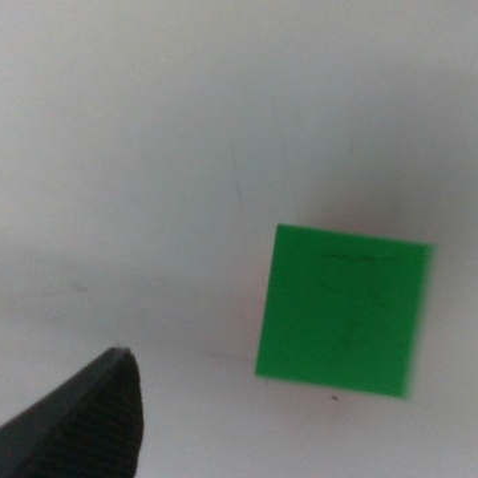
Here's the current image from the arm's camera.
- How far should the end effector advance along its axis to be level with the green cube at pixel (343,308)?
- 7 centimetres
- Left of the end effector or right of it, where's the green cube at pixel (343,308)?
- right
